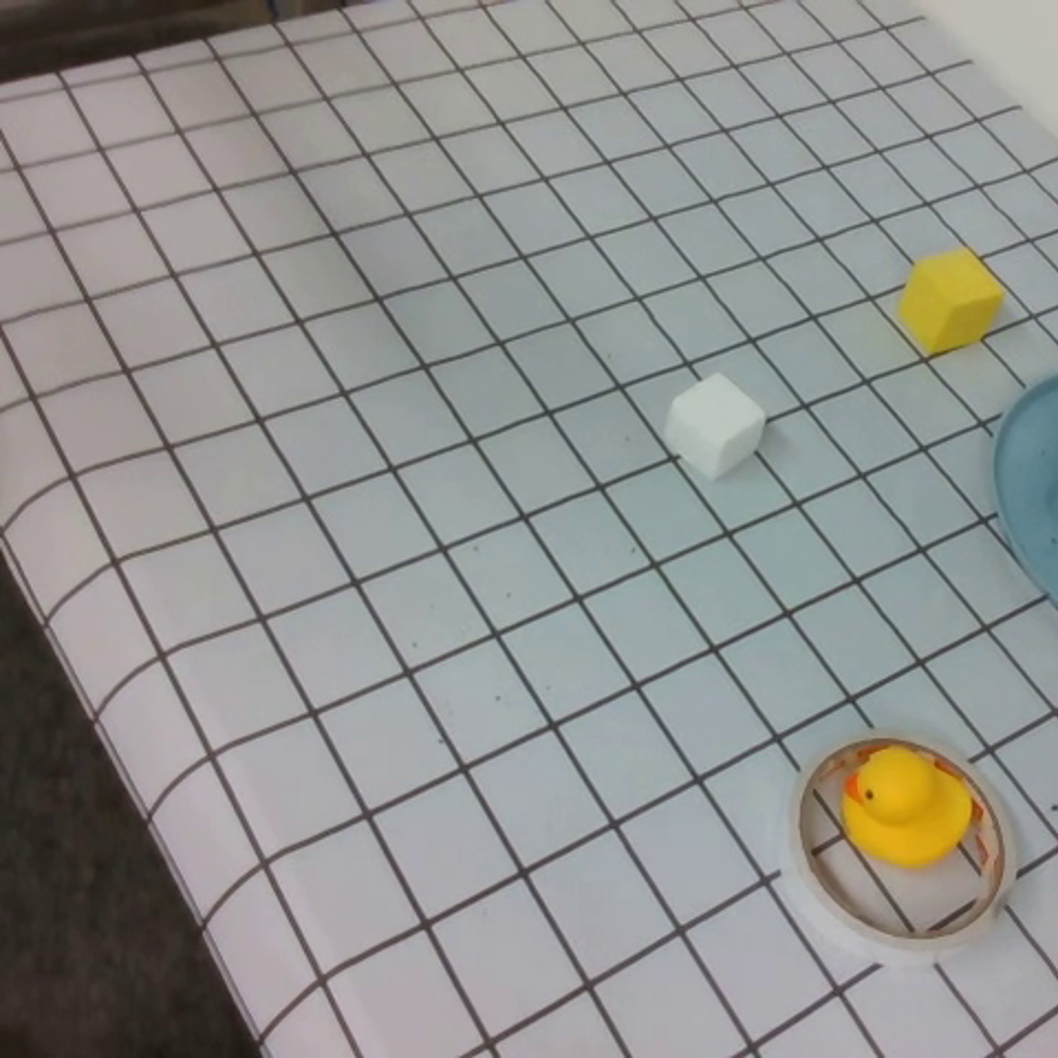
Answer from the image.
Q: Check whether the width of the yellow duck is under 3 cm. Yes or no?
A: No.
Q: Quick check: width of the yellow block?
A: 4.8 cm.
Q: Find the distance between the yellow duck and the camera.
A: 49.6 cm.
Q: Where along the depth axis is the yellow block, counting from the camera?
A: 66.3 cm.
